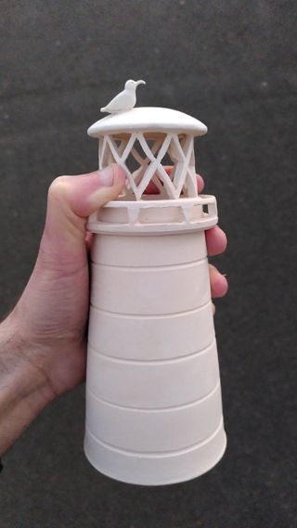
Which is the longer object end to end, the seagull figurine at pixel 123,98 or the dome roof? The dome roof.
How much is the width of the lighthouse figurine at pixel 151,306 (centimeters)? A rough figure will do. Around 7 centimetres.
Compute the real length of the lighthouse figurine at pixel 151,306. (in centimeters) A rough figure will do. Around 23 centimetres.
